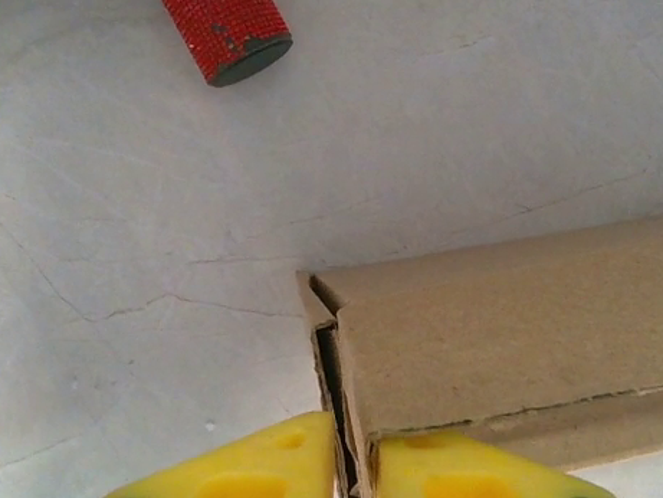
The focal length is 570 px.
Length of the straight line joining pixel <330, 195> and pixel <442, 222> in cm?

5.2 centimeters

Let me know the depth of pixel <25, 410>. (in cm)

24.6 centimeters

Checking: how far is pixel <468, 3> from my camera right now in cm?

24.8 centimeters

